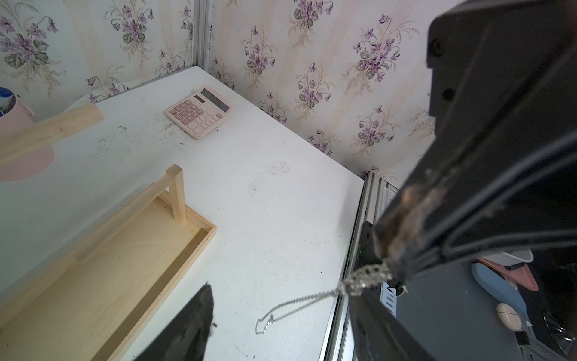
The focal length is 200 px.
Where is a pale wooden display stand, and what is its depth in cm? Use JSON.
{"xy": [79, 315], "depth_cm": 28.7}
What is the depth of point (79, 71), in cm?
46.2
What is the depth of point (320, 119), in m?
0.706
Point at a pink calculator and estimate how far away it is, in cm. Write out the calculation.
Position in the image: (201, 112)
Edges: (180, 126), (222, 96)
Apparent size = √((222 − 180)² + (126 − 96)²) = 52 px
Physical size ≈ 14.9 cm
Distance from the camera = focal length × physical size / apparent size = 200 × 14.9 / 52 = 57.3 cm
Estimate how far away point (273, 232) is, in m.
0.467
